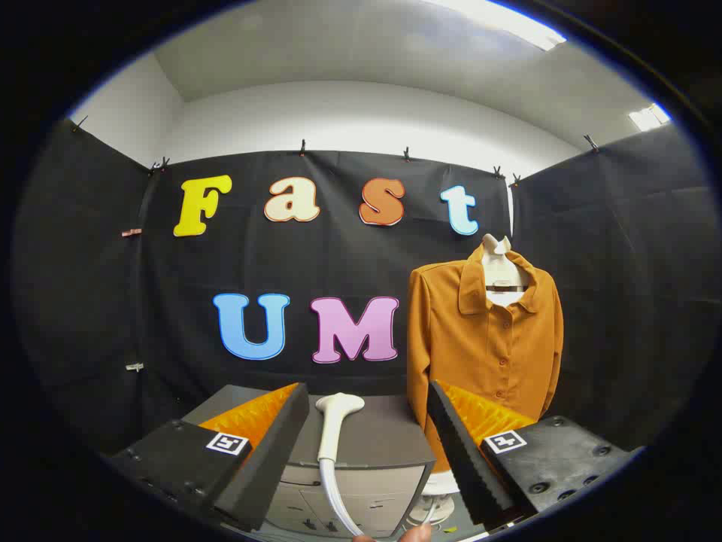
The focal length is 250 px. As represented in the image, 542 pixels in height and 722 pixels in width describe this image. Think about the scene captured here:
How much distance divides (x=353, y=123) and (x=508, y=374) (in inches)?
54.77

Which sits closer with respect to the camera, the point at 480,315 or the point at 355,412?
the point at 480,315

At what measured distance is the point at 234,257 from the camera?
881 millimetres

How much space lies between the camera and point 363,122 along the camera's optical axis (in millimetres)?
1107

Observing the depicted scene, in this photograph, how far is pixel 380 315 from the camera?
975mm

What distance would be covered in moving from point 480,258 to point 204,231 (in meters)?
0.986

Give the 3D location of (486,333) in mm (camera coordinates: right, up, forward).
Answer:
(259, -145, 445)

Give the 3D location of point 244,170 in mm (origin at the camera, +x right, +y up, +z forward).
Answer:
(-519, 514, 918)

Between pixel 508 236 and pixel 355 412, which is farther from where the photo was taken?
pixel 508 236

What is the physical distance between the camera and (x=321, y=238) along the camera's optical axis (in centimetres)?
97.1

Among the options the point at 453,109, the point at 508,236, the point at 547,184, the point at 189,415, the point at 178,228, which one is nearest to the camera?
the point at 189,415

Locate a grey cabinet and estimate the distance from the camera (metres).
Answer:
(380,441), 0.367 metres

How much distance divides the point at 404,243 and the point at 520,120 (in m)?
1.962

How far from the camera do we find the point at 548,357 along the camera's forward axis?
433mm

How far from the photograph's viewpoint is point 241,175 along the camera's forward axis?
35.92 inches

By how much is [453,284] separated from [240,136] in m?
1.249

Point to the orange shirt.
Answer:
(477,339)

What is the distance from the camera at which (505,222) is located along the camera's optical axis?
1.156m

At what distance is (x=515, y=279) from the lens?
1.585ft

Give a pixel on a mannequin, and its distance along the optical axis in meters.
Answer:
[496,259], 0.498 meters
